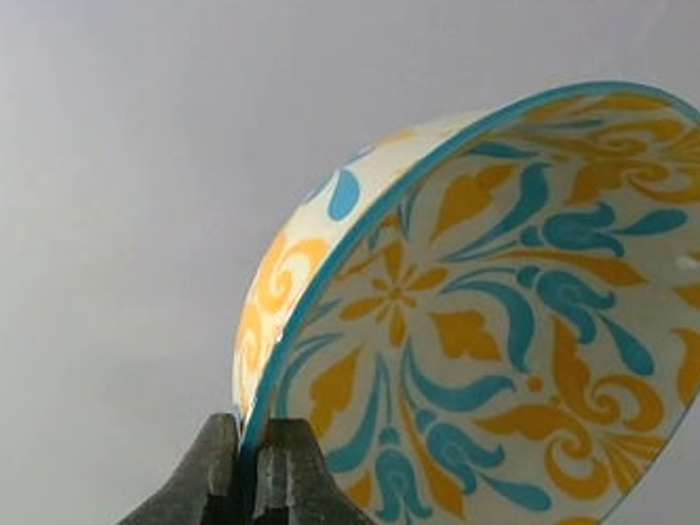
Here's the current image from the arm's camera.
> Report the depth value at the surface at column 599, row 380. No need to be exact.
Relative to the camera, the surface at column 599, row 380 sits at a depth of 20 cm.
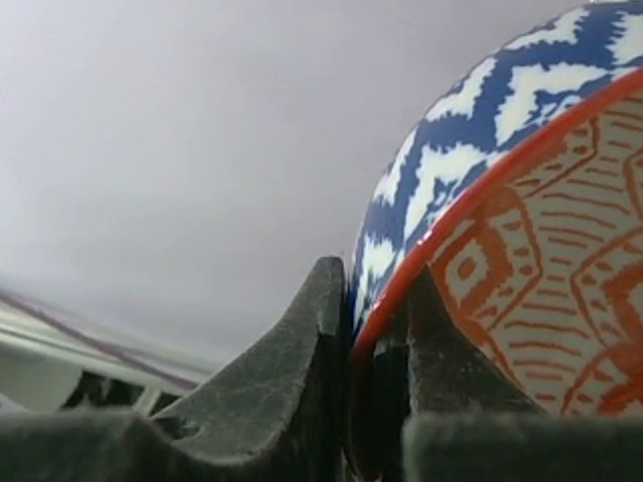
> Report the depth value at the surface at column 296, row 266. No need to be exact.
Relative to the camera, the surface at column 296, row 266 sits at a depth of 73 cm.
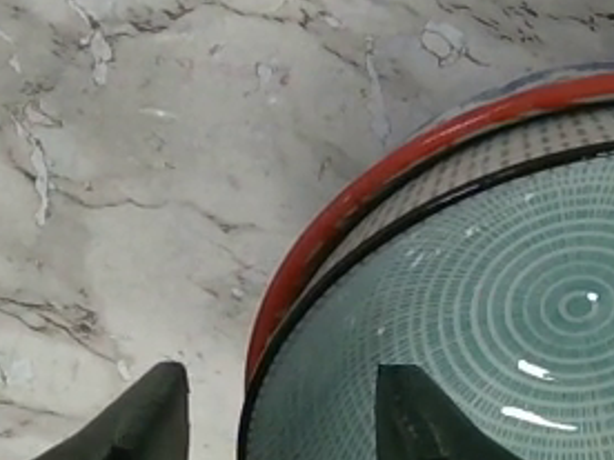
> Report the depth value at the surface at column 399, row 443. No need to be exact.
Relative to the camera, the surface at column 399, row 443 sits at a depth of 11 cm.
